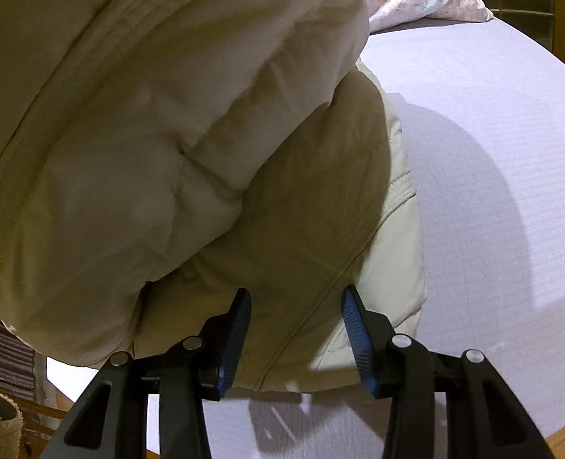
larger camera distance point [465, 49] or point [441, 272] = Point [465, 49]
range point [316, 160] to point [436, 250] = 9 cm
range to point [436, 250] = 12 cm
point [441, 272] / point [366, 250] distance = 4 cm
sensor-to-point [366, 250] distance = 13 cm
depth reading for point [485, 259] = 10 cm
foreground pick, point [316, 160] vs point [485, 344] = Point [485, 344]
